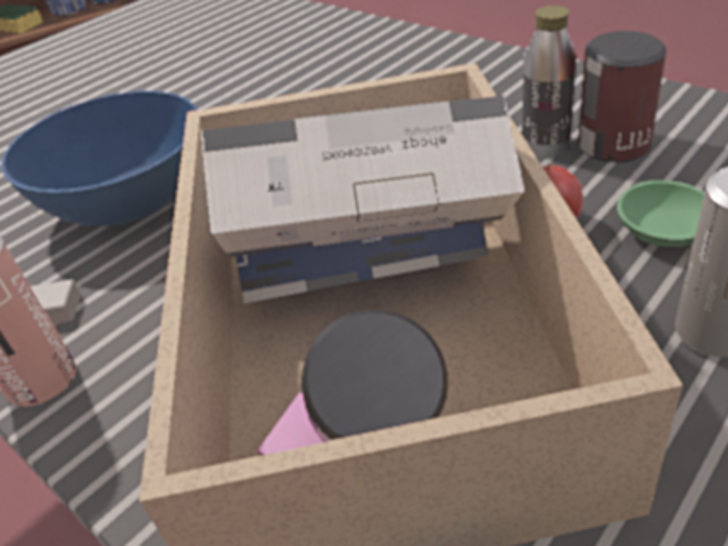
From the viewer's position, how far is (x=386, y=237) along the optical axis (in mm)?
526

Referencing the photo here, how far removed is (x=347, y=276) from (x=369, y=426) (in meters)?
0.166

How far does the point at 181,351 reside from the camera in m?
0.399

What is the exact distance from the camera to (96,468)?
486 millimetres

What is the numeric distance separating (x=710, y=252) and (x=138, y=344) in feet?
1.425

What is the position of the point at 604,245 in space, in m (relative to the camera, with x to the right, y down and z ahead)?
(0.209, -0.024, 0.586)

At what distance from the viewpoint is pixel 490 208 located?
1.576 feet

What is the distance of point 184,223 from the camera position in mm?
481

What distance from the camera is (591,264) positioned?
39.8 centimetres

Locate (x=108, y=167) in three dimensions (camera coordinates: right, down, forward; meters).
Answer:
(-0.280, -0.116, 0.766)

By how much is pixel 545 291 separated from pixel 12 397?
0.399 meters

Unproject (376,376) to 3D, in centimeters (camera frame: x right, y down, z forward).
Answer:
(0.8, 5.9, 39.5)

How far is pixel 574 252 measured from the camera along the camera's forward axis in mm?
414

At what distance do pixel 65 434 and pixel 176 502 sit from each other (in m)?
0.225

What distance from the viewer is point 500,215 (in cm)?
50.3

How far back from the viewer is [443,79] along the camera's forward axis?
1.992 feet
